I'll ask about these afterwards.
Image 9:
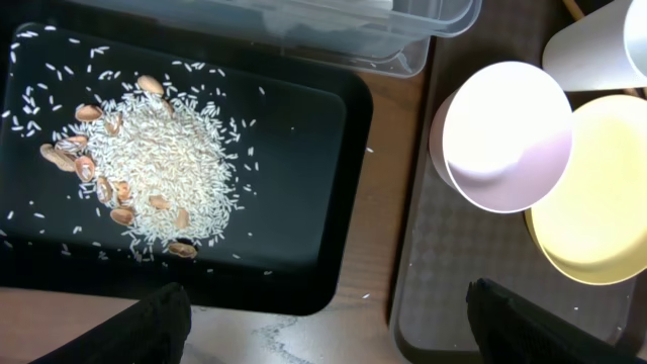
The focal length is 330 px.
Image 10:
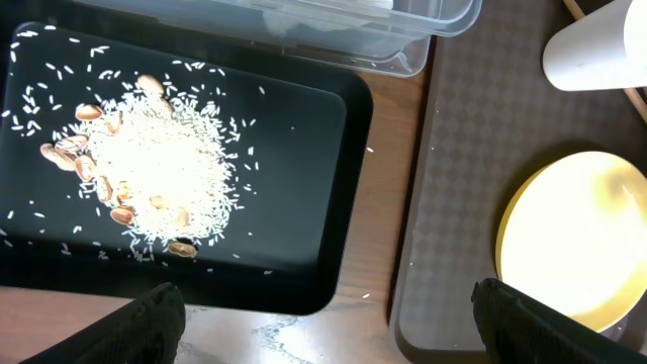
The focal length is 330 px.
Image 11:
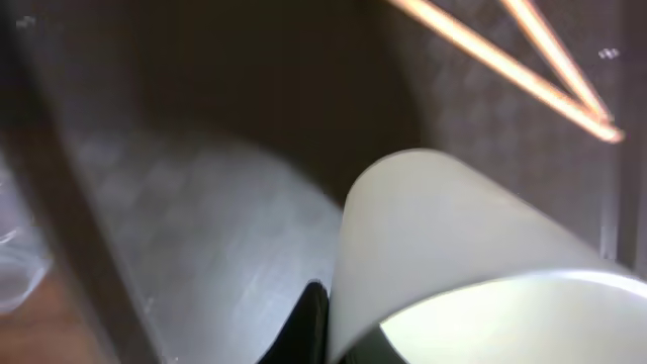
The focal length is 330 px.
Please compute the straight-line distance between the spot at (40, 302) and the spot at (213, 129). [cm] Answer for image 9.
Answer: roughly 18.9 centimeters
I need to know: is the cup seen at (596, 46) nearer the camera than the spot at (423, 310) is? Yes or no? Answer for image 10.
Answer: yes
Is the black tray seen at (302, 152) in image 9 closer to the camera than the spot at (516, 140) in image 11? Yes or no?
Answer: no
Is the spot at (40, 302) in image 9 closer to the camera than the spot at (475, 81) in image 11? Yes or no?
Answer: no
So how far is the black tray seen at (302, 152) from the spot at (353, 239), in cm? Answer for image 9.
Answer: roughly 9.0 centimeters
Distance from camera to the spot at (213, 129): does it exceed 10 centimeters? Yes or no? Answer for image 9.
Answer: yes
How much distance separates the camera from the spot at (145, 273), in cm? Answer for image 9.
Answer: roughly 25.9 centimeters
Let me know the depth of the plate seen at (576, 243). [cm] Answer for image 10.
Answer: roughly 33.7 centimeters
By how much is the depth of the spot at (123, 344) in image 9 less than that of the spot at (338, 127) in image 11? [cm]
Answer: 7.6 centimeters
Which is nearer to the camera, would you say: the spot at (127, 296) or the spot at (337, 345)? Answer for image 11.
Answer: the spot at (337, 345)
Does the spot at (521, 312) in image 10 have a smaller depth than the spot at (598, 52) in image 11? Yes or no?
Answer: yes
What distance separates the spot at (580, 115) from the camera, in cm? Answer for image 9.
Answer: roughly 31.1 centimeters
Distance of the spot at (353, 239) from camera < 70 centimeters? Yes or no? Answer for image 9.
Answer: yes
